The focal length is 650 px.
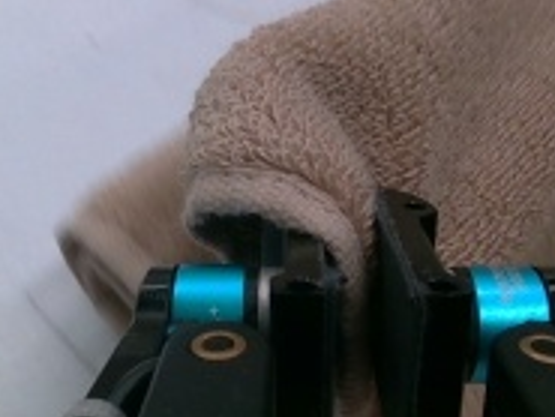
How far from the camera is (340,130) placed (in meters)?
0.125

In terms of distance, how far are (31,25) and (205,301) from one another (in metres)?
0.175

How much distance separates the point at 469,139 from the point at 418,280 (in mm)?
87

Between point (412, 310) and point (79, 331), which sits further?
point (79, 331)

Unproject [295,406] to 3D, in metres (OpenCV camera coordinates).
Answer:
(0.002, 0.025, 0.082)

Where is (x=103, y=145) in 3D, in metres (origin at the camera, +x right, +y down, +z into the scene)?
(-0.051, -0.018, 0.191)

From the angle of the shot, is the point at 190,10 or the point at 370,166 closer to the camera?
the point at 370,166

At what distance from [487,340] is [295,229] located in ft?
0.104

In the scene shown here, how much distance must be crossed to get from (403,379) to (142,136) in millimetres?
133

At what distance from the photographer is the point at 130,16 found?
232mm

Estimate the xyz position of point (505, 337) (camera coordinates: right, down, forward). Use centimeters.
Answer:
(2.6, 1.5, 7.3)

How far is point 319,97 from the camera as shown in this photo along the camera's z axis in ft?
0.423

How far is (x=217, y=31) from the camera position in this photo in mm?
230

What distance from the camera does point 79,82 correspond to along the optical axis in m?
0.208

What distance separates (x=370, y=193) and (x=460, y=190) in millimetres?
46

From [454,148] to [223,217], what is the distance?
2.71 inches

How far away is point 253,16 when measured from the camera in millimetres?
237

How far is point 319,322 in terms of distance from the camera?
80mm

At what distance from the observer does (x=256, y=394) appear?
6.3cm

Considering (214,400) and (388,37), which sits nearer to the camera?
(214,400)

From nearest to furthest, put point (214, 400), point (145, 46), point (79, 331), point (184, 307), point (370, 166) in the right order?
point (214, 400) < point (184, 307) < point (370, 166) < point (79, 331) < point (145, 46)

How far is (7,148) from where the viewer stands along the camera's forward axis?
0.617 ft

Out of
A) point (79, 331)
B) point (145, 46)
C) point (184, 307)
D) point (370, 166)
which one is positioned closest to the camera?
point (184, 307)
